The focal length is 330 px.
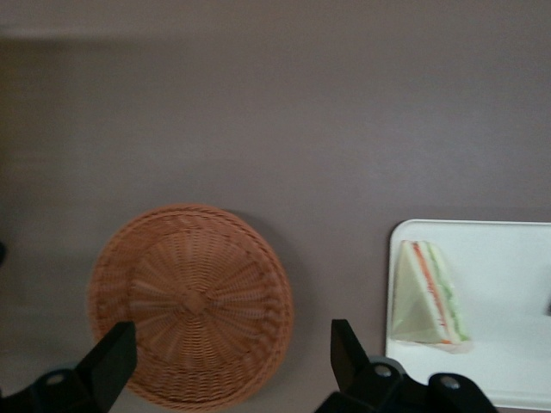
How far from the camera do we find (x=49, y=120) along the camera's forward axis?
0.528 meters

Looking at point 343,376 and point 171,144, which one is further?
point 171,144

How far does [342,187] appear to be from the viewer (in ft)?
1.610

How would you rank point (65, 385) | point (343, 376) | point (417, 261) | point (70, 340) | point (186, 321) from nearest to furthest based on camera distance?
1. point (65, 385)
2. point (343, 376)
3. point (417, 261)
4. point (186, 321)
5. point (70, 340)

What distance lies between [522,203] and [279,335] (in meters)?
0.389

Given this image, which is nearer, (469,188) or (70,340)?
(469,188)

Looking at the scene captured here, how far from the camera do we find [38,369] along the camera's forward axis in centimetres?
54.4

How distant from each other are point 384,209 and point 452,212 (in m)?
0.096

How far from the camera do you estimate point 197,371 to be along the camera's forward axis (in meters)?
0.501

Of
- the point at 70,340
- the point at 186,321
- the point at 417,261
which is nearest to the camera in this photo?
the point at 417,261

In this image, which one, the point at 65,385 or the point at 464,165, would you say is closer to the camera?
the point at 65,385

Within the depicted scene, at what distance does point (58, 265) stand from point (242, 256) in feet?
1.003

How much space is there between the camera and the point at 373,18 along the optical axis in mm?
479

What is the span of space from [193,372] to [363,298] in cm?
27.9

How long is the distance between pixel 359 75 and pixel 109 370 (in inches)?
18.87

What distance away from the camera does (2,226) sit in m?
0.541

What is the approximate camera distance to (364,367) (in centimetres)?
10.9

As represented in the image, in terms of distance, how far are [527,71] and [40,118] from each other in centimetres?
73.1

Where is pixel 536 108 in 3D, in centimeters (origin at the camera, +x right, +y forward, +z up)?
(36.1, 46.3, 14.3)

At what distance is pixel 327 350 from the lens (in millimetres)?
500

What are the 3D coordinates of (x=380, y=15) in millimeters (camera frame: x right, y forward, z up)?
(149, 478, 281)

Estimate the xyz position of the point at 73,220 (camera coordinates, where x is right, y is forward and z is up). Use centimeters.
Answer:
(-32.6, 53.0, -1.6)

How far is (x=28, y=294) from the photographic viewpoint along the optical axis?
54.1 centimetres
